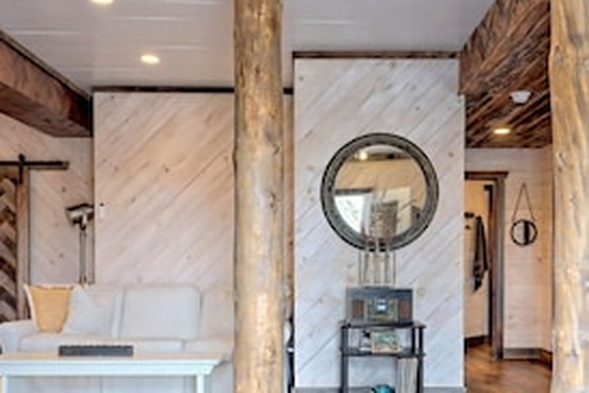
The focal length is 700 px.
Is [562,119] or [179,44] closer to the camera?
[562,119]

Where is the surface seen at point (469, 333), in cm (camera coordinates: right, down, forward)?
(255, 201, 986)

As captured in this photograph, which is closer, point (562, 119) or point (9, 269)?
point (562, 119)

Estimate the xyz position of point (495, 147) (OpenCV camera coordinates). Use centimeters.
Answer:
(253, -60, 874)

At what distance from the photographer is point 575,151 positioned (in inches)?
135

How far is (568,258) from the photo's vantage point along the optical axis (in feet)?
11.1

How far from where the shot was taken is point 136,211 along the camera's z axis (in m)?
7.05

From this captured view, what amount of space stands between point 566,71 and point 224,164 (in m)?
4.12

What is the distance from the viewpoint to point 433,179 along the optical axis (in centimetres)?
572

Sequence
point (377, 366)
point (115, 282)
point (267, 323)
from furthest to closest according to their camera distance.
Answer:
point (115, 282) > point (377, 366) > point (267, 323)

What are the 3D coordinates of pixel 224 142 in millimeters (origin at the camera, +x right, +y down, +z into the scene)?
(-682, -511, 7100)

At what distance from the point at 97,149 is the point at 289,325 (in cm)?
279

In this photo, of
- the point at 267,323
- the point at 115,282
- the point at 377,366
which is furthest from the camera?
the point at 115,282

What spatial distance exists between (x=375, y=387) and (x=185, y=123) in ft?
11.0

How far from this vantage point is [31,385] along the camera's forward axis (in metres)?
5.43

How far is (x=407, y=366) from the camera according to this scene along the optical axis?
17.6ft

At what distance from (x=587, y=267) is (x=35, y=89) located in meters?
4.83

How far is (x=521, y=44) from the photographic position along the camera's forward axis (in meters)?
4.42

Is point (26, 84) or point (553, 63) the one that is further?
point (26, 84)

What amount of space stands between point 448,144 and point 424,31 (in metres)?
0.98

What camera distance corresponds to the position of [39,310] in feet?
20.6

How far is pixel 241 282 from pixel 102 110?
13.9 feet

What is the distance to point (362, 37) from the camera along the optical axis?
215 inches
